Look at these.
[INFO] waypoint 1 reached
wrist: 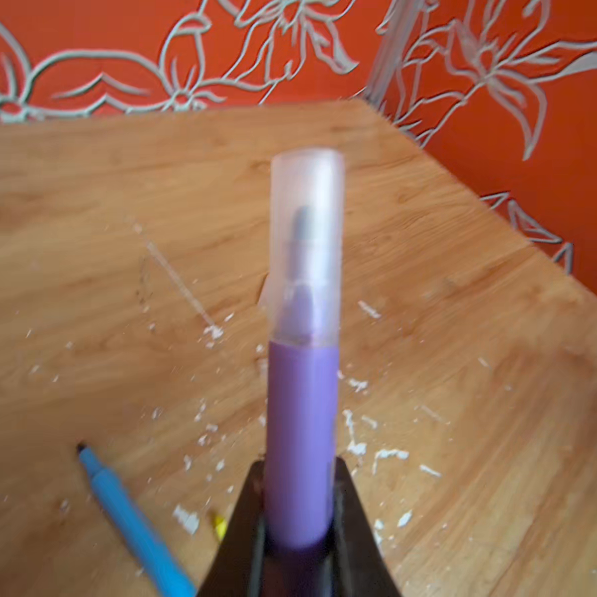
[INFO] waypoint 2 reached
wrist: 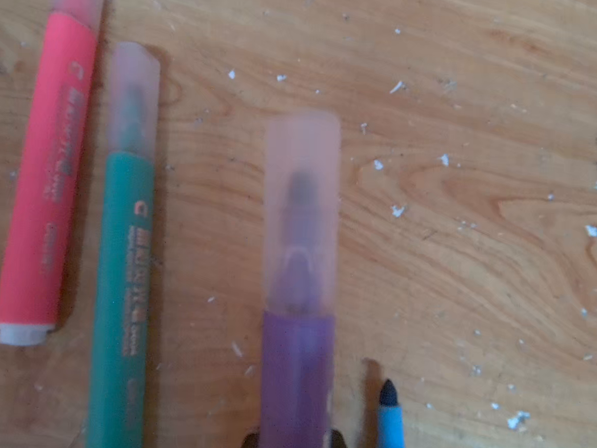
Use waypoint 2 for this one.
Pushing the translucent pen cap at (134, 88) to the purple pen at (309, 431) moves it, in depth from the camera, closer
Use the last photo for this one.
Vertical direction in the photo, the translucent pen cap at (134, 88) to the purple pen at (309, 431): down.
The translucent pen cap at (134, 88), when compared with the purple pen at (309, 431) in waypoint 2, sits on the left.
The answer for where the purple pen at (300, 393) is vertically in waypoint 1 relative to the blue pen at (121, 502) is up.
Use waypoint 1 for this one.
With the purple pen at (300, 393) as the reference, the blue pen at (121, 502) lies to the left in the picture.
